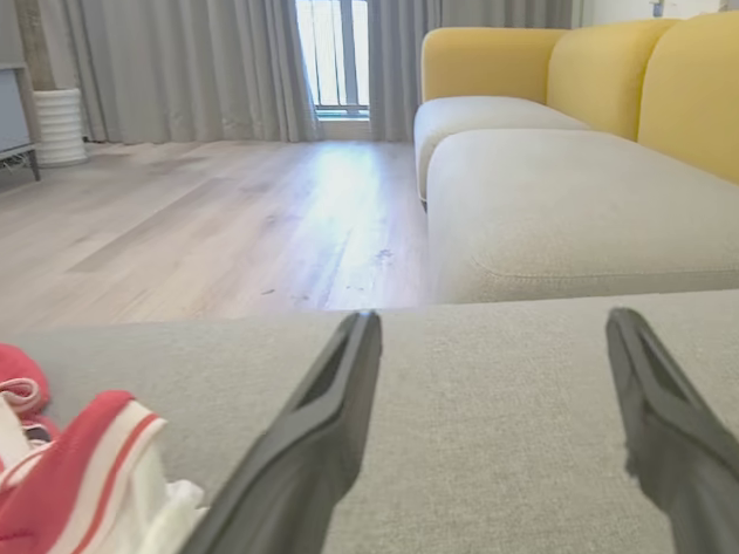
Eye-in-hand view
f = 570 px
Operator: Seen from the camera, which is farther off, the spot at (569,394) or the spot at (122,72)?
Options: the spot at (122,72) | the spot at (569,394)
Robot: the spot at (122,72)
Operator: Seen from the camera, which is farther off, the spot at (185,287) or the spot at (521,83)?
Options: the spot at (521,83) | the spot at (185,287)
Robot: the spot at (521,83)
Operator: Seen from the camera, which is farther off, the spot at (293,200) or the spot at (212,273)?
Options: the spot at (293,200) | the spot at (212,273)
Robot: the spot at (293,200)
Operator: what depth is the spot at (494,308) at
Options: 1.5 feet | 0.5 feet | 0.9 feet
Robot: 1.5 feet
